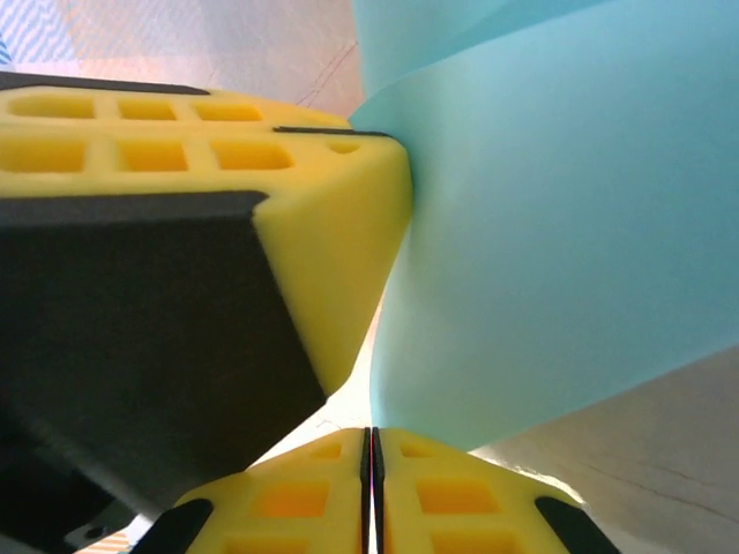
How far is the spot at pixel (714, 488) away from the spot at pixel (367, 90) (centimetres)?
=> ~8.2 cm.
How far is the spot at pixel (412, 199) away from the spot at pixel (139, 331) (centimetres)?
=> ~5.2 cm.
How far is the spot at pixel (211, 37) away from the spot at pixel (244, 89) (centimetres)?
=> ~2.0 cm.
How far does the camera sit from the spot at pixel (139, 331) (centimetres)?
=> ~4.8 cm.
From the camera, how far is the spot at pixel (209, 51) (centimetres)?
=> ~12.8 cm.
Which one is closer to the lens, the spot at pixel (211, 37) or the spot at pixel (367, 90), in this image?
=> The spot at pixel (367, 90).
